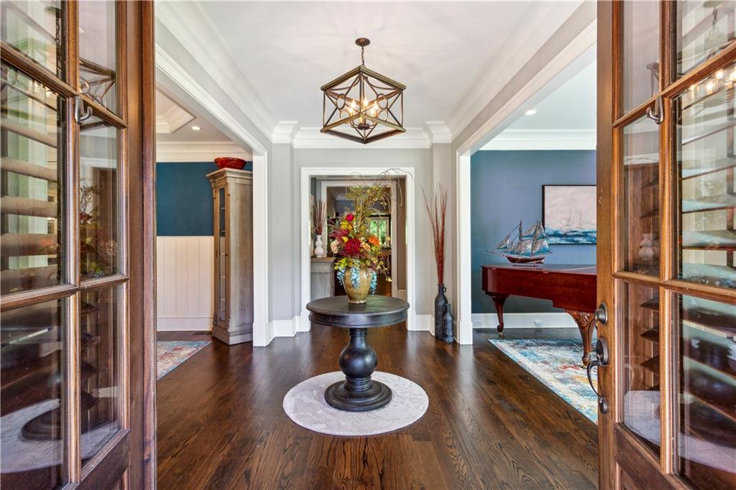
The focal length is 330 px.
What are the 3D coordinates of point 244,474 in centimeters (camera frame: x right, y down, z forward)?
(-64, 120, 170)

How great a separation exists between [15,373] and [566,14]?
2.67m

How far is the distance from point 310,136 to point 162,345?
313cm

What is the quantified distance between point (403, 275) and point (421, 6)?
17.3ft

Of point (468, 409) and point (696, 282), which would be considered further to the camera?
point (468, 409)

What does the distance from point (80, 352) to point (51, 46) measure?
0.62m

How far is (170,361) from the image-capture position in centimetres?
334

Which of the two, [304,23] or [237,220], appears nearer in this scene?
[304,23]

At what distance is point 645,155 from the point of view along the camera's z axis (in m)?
0.80

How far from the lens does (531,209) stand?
178 inches

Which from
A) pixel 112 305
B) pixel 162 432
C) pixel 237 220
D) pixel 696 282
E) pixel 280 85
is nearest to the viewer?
pixel 696 282

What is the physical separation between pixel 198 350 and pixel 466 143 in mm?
3756

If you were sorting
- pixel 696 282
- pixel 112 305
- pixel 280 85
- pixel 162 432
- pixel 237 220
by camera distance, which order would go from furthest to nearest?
pixel 237 220 → pixel 280 85 → pixel 162 432 → pixel 112 305 → pixel 696 282

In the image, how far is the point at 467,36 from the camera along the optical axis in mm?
2326

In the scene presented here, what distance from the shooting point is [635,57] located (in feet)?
2.72

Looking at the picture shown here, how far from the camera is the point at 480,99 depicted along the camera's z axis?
3111 mm

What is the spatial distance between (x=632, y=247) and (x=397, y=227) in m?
5.50

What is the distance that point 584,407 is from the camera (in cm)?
234

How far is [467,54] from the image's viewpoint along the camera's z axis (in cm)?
257

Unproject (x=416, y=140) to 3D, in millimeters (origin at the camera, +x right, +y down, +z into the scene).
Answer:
(652, -1406, 4395)

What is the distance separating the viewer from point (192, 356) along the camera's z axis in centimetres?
347

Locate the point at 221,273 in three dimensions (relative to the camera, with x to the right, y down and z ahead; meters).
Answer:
(-1.81, 0.35, 4.02)
